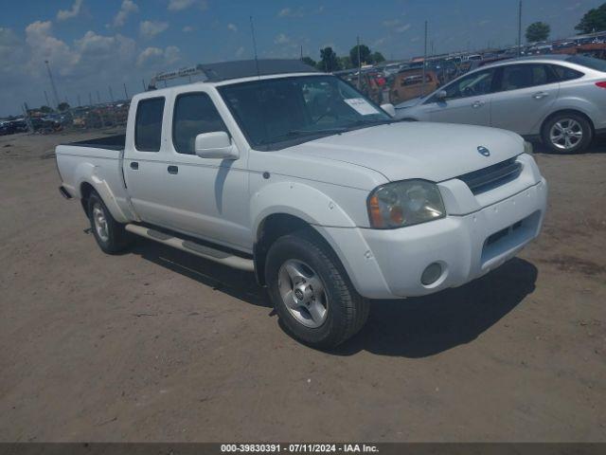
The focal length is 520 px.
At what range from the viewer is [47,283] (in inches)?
235

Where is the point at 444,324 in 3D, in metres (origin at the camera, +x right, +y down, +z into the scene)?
(1.06, 0.72, 3.89)

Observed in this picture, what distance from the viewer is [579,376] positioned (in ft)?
10.2

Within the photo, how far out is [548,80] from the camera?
8.81 metres

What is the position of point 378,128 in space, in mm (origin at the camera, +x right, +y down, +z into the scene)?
(614, -807, 4250)

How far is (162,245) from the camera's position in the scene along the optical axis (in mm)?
6836

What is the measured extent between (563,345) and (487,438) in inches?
43.9

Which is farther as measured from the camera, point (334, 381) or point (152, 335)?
point (152, 335)

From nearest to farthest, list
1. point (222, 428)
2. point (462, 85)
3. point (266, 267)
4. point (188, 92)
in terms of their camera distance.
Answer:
point (222, 428) → point (266, 267) → point (188, 92) → point (462, 85)

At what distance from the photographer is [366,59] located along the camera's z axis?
39.1 metres

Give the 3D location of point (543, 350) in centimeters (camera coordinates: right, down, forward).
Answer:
(157, 80, 341)

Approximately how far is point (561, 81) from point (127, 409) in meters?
8.37

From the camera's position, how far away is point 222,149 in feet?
12.7

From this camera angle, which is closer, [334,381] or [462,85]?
[334,381]

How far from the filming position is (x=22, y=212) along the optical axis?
1000 centimetres

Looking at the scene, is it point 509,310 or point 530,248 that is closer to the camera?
point 509,310

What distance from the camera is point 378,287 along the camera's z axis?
10.3 feet

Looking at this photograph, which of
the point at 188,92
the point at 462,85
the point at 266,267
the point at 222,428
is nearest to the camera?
the point at 222,428

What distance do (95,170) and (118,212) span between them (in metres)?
0.66

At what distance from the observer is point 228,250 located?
15.4 ft

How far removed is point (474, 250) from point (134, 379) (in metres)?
2.47

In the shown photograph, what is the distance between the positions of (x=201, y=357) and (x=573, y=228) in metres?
4.07

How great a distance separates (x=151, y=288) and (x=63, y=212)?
5155mm
